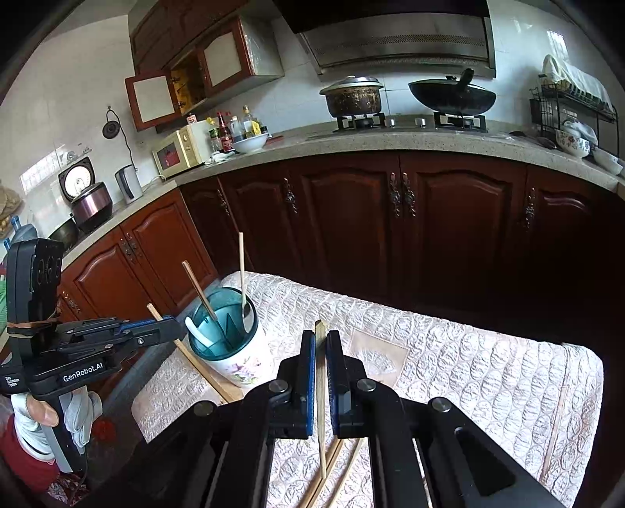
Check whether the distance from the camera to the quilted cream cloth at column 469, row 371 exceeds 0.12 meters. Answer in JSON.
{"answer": true}

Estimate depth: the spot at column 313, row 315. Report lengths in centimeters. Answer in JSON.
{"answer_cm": 44.8}

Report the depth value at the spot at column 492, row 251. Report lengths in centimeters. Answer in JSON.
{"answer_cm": 63.7}

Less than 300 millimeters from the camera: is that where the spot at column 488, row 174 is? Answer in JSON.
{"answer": false}

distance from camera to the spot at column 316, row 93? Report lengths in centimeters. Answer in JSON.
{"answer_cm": 104.9}

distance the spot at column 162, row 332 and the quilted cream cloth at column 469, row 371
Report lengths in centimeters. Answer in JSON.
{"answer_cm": 39.1}

